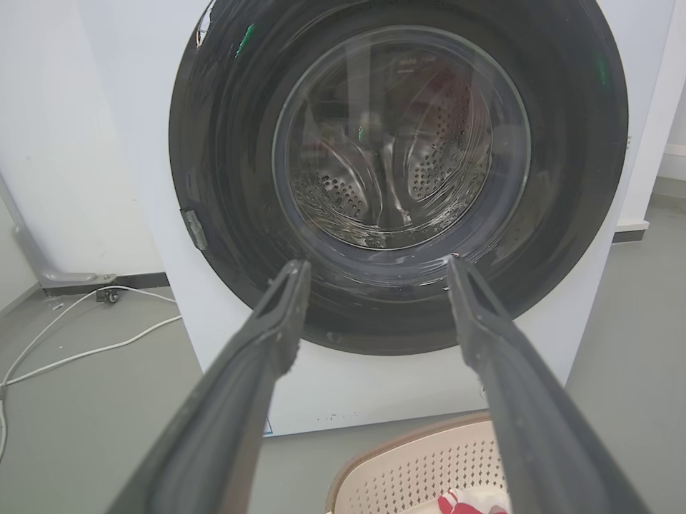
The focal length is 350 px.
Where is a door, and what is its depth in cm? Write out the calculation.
Location: (231, 178)
Edge pixels: (173, 177), (619, 177)
Size in pixels = 619 - 173 = 446 px
True size: about 49.3 cm
Distance = focal length * true size / size in pixels = 350 * 49.3 / 446 = 38.7 cm
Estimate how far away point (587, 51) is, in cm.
33.5
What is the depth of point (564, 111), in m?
0.373
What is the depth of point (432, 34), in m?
0.362
